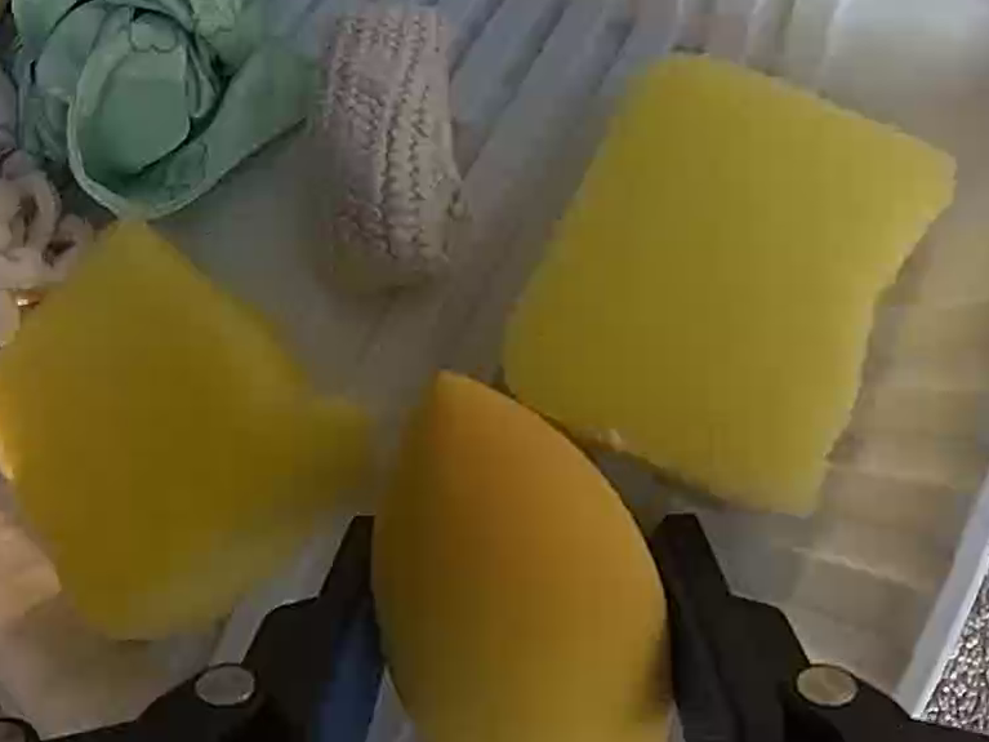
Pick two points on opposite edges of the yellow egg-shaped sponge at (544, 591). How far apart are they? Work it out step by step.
Real size ≈ 3.7 cm
Edge pixels: (379, 622), (655, 571)
Size in pixels = √((655 - 379)² + (622 - 571)²) = 281 px
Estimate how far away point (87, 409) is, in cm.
12.5
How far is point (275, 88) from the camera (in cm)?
16.0
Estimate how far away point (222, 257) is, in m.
0.16
